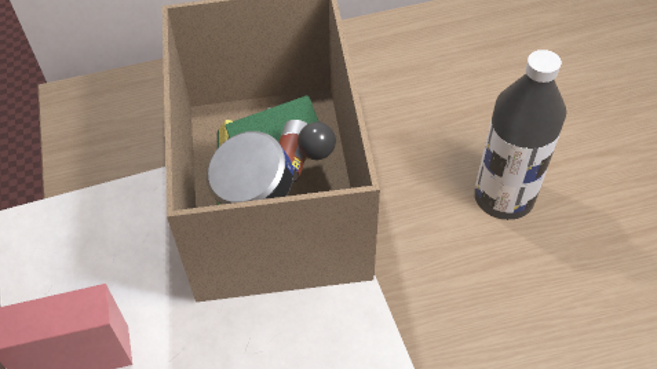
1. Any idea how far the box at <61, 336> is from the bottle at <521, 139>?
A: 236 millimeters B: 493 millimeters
B: 493 millimeters
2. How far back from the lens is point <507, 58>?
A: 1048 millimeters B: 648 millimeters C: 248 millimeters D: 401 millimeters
A: 1048 millimeters
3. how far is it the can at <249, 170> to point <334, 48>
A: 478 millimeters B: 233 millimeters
B: 233 millimeters
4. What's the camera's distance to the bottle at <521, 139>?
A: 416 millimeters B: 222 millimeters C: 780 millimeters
C: 780 millimeters
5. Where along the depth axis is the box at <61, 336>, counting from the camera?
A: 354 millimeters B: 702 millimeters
B: 702 millimeters
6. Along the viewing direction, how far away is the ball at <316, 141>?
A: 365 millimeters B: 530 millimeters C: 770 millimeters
C: 770 millimeters
